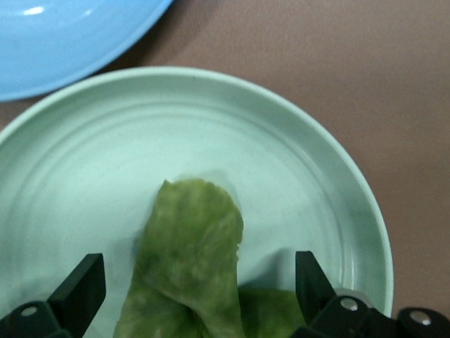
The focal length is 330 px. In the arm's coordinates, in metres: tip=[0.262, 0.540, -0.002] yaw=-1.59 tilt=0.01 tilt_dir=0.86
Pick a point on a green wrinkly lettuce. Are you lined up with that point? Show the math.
Green wrinkly lettuce: at (183, 293)
Where the gripper would land: (201, 256)
Offset right in the image ≈ -0.006 m
Offset up in the image ≈ -0.004 m
Image right, in the arm's axes = (cos(yaw), sin(yaw)) = (cos(-1.59), sin(-1.59)) = (-0.019, -1.000)
Image up, in the arm's axes = (-sin(yaw), cos(yaw)) = (1.000, -0.019)
Move = offset right × image right + offset up × image up = -0.006 × (-0.019, -1.000) + (-0.004) × (1.000, -0.019) = (-0.004, 0.006) m
Goal = tip + move = (0.262, 0.540) + (-0.004, 0.006) = (0.258, 0.546) m
Length of the move = √((-0.004)² + 0.006²) = 0.007 m
Lined up (within 0.02 m)? 0.007 < 0.02, so yes
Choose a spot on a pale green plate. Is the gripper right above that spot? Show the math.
Pale green plate: at (63, 187)
Where the gripper would land: (201, 256)
Offset right in the image ≈ -0.063 m
Offset up in the image ≈ 0.039 m
Image right, in the arm's axes = (cos(yaw), sin(yaw)) = (cos(-1.59), sin(-1.59)) = (-0.019, -1.000)
Image up, in the arm's axes = (-sin(yaw), cos(yaw)) = (1.000, -0.019)
Move = offset right × image right + offset up × image up = -0.063 × (-0.019, -1.000) + 0.039 × (1.000, -0.019) = (0.040, 0.062) m
Goal = tip + move = (0.262, 0.540) + (0.040, 0.062) = (0.302, 0.602) m
Length of the move = √(0.040² + 0.062²) = 0.074 m
Lined up (within 0.02 m)? 0.074 ≥ 0.02, so no
